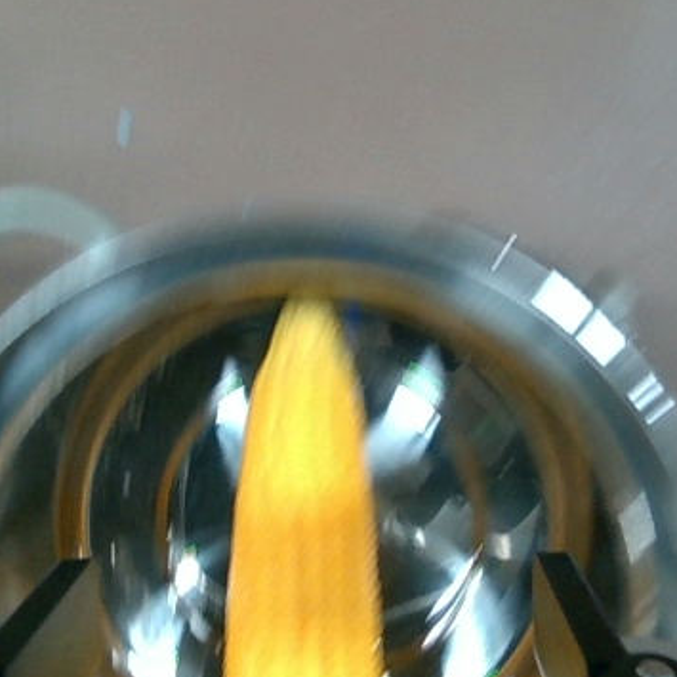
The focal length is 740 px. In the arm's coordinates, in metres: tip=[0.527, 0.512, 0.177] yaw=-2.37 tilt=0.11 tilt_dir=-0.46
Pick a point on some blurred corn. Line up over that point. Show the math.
Blurred corn: at (307, 504)
Going straight down, the gripper lands at: (326, 540)
Gap right in the picture ≈ -0.004 m
Gap up in the picture ≈ 0.008 m
Picture right, in the arm's axes = (cos(yaw), sin(yaw)) = (cos(-2.37), sin(-2.37)) = (-0.717, -0.697)
Picture up, in the arm's axes = (-sin(yaw), cos(yaw)) = (0.697, -0.717)
Move = gap right × picture right + gap up × picture up = -0.004 × (-0.717, -0.697) + 0.008 × (0.697, -0.717) = (0.008, -0.003) m
Target = tip + move = (0.527, 0.512) + (0.008, -0.003) = (0.535, 0.509) m
Length of the move = √(0.008² + (-0.003)²) = 0.009 m
Lined up already (within 0.02 m)? 0.009 < 0.02, so yes
